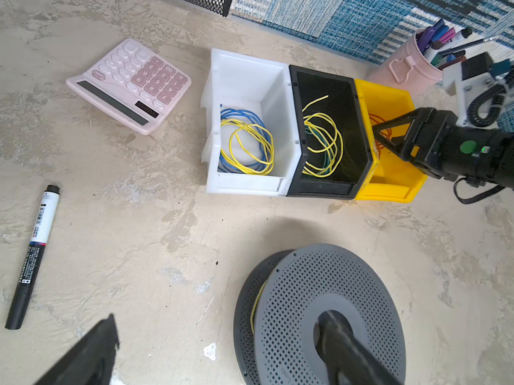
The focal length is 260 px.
Suppose the picture is rotated 180 degrees. Which side of the gripper would the pink calculator near (x=134, y=85) then be on, left or right?
right

Say someone nudges the pink calculator near (x=134, y=85) straight toward the middle of the picture. Would it slide right or left?
right

